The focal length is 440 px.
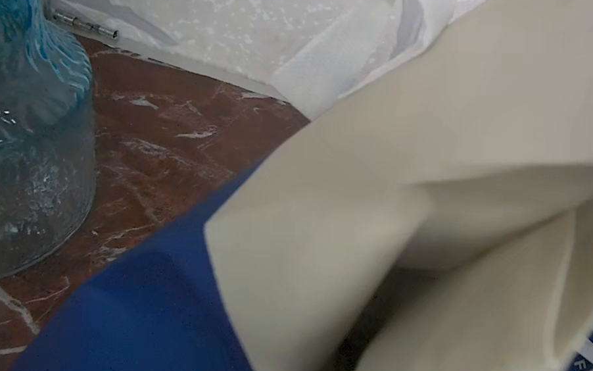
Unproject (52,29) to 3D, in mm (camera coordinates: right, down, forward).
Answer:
(-145, -91, 286)

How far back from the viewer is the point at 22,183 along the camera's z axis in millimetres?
287

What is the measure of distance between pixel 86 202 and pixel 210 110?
14.6 cm

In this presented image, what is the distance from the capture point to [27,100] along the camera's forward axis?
0.264 meters

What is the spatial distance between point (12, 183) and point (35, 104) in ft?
0.149

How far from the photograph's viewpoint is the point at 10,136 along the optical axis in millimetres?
262

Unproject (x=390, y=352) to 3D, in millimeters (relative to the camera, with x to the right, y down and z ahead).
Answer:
(18, 27, 83)

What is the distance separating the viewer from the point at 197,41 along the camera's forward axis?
0.505 m

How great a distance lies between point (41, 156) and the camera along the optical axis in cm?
28.3

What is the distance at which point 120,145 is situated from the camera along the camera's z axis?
1.331 ft

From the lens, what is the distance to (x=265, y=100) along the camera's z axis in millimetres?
484

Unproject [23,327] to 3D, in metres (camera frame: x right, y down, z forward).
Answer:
(-0.156, 0.074, 0.309)

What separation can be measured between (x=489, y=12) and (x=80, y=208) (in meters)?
0.330

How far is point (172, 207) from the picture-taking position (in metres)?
0.379

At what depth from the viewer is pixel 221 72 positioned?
1.699 feet
